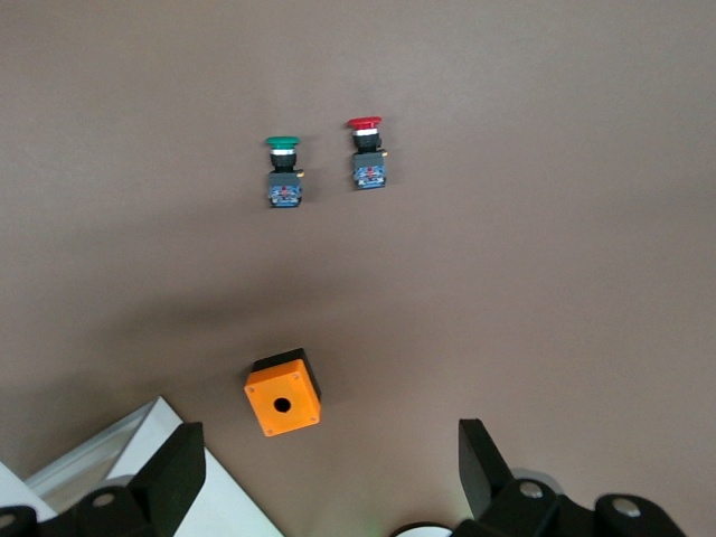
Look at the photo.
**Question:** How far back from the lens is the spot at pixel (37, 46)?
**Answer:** Roughly 46.3 cm.

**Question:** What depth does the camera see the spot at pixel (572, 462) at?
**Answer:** It's 65.4 cm away.

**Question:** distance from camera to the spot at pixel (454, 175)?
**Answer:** Somewhere near 51.9 cm.

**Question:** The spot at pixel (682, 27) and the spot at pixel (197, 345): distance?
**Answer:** About 69.0 cm apart.

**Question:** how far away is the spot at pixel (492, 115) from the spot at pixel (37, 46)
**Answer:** I get 50.7 cm.

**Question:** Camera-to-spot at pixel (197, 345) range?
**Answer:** About 57.4 cm.

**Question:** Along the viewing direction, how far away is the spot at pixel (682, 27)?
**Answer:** 47.8 cm.

